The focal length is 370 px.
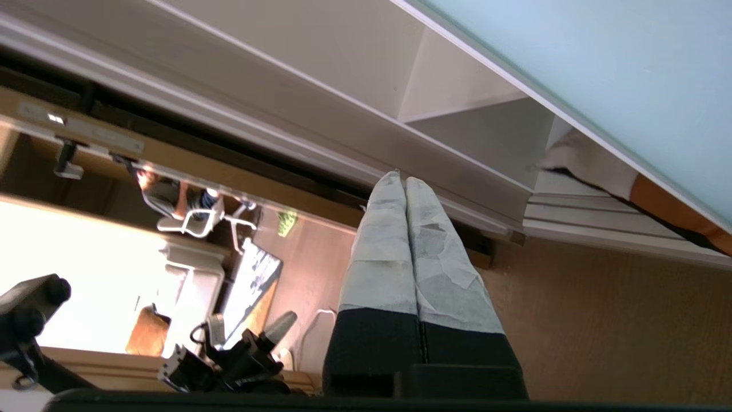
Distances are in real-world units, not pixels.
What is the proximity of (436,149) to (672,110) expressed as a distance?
0.548 metres

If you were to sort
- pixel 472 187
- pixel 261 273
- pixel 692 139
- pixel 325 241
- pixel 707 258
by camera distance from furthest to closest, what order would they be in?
1. pixel 261 273
2. pixel 325 241
3. pixel 472 187
4. pixel 707 258
5. pixel 692 139

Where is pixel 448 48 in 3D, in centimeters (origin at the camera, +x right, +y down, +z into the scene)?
(14.4, -28.3, 64.9)

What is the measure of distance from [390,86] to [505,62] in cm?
46.9

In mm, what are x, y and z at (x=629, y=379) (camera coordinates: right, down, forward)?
(512, 333, 706)

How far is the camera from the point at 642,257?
751 mm

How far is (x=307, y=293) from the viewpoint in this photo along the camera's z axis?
7.539 ft

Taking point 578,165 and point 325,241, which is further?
point 325,241

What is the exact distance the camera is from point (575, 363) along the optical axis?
80.0 centimetres

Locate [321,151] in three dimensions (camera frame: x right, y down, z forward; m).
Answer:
(-0.090, -0.110, 0.721)

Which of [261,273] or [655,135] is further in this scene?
[261,273]

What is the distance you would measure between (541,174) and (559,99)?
2.225ft

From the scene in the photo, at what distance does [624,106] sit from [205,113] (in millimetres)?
603

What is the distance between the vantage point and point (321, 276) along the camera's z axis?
219.6cm

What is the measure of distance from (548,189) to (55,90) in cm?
105.0

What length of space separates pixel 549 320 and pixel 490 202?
1.033 ft

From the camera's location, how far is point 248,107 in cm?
63.6

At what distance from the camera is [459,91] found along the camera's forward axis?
1.909 feet

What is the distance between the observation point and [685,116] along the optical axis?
280mm

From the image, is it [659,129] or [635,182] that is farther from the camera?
[635,182]

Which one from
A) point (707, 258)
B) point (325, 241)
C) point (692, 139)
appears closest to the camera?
point (692, 139)

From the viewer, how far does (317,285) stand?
220.6 cm

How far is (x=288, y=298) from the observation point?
8.541ft
